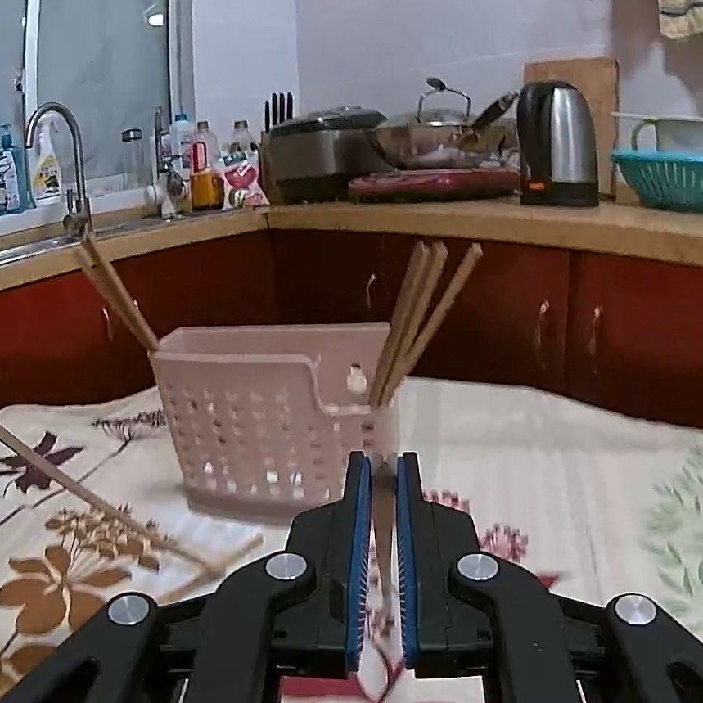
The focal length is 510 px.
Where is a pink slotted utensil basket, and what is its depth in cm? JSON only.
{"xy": [271, 424], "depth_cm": 35.3}
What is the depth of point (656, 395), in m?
0.634
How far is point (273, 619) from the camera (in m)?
0.066
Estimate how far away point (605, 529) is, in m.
0.349
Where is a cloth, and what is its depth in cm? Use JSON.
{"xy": [629, 512], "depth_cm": 36.2}
